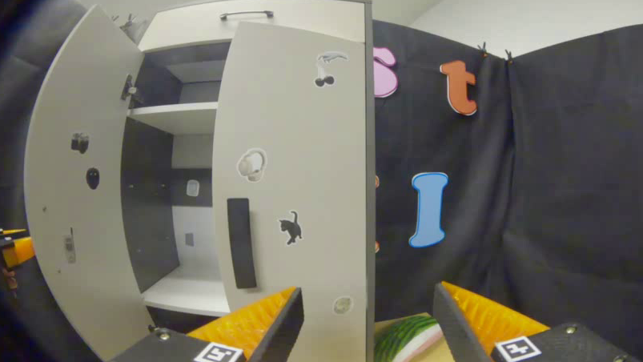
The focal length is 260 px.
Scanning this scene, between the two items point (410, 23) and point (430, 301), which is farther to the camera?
point (410, 23)

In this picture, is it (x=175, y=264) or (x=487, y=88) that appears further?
(x=487, y=88)

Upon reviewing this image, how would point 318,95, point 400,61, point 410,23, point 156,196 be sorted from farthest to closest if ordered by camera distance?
point 410,23, point 400,61, point 156,196, point 318,95

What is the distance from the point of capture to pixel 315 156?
421mm

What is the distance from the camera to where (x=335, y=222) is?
17.40 inches

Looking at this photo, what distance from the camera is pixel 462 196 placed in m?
0.934

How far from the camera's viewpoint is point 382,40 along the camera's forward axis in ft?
2.804

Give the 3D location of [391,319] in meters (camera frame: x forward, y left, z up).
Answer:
(0.920, -0.276, -0.671)

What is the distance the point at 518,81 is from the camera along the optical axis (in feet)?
2.988

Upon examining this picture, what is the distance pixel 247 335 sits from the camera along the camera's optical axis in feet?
0.315

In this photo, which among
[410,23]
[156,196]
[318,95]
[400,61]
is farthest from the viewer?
[410,23]

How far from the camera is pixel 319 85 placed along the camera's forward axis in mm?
412

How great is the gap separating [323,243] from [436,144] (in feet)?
2.279

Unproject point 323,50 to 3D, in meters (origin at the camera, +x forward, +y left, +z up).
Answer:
(0.405, 0.004, 0.262)

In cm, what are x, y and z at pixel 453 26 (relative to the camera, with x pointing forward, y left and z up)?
(143.4, -93.9, 135.1)

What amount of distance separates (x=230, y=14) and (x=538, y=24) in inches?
57.58

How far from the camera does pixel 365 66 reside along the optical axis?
0.462 metres

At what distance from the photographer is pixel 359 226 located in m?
0.456

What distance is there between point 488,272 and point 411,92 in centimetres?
100.9

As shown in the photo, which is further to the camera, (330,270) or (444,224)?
(444,224)

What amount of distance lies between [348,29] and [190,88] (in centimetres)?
51.9

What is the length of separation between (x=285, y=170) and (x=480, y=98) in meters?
1.001

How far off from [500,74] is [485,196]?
2.336 ft
